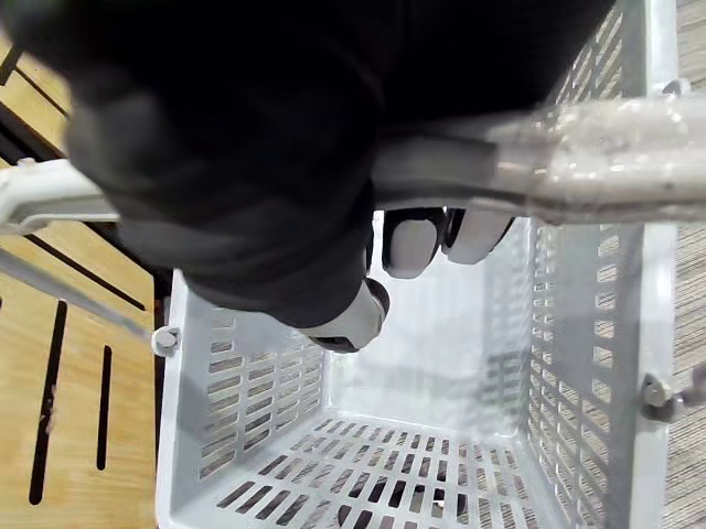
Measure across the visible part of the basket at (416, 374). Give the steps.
Physical span ≈ 25.6 cm
Edge pixels: (166, 374), (669, 374)
Apparent span = 669 - 166 = 503 px
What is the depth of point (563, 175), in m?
0.05
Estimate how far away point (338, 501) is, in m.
0.23
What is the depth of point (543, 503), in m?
0.22
